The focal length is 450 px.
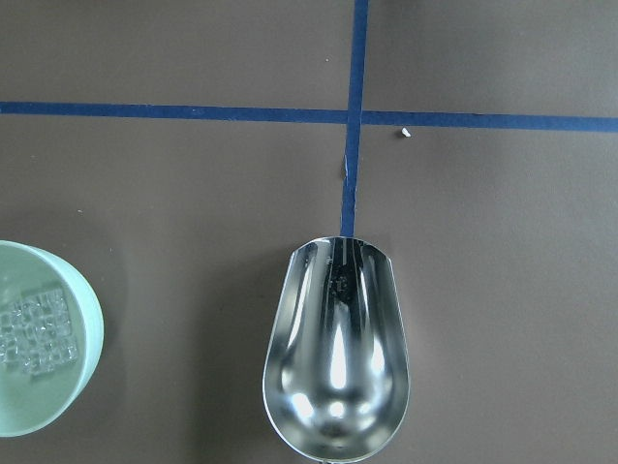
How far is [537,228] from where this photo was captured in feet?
1.05

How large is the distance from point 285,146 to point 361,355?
16.3cm

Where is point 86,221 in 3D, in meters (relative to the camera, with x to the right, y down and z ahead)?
(-0.178, -0.009, 0.358)

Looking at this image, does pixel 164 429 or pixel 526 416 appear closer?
pixel 526 416

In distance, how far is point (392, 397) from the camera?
0.990ft

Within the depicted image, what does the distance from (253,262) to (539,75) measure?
9.79 inches

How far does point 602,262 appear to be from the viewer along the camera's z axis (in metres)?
0.32

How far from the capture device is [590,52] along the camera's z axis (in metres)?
0.31

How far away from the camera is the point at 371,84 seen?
0.33 meters

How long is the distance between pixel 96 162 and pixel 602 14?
39.1 cm

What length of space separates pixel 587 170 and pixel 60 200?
1.312ft

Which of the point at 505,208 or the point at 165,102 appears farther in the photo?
the point at 165,102

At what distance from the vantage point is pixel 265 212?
0.34m

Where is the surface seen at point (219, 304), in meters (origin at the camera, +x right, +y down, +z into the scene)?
(-0.069, 0.056, 0.348)

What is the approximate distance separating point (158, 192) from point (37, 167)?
104 millimetres

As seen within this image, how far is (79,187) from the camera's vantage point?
358 millimetres

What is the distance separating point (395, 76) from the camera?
0.33 m

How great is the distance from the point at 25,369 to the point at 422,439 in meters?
0.31

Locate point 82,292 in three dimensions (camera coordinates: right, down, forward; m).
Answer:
(-0.166, 0.044, 0.330)

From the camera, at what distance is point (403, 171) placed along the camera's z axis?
0.33 metres
